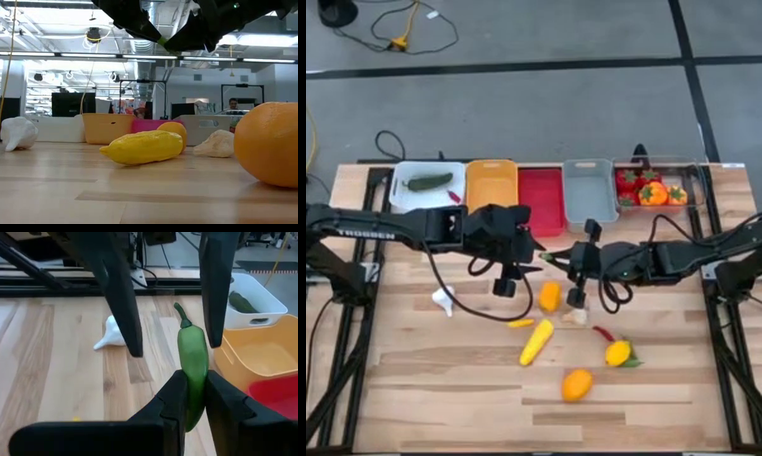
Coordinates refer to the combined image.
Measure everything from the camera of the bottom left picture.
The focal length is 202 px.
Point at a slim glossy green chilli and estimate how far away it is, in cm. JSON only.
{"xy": [191, 366], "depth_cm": 10.0}
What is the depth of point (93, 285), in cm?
53.2
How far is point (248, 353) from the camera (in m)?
0.438
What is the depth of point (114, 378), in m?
0.344
